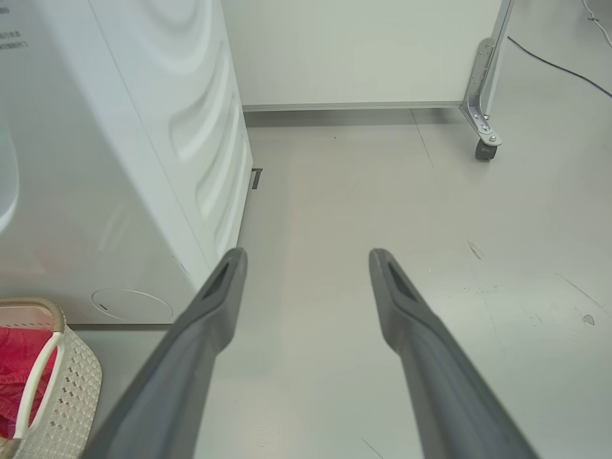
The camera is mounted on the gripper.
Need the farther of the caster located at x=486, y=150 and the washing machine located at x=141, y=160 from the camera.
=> the caster
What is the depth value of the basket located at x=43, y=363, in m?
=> 0.301 metres
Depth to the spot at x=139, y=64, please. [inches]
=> 11.2 inches
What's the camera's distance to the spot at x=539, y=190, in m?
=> 0.702 metres
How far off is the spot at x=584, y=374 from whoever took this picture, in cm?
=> 42.7 centimetres
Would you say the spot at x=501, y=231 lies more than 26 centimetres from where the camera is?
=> yes
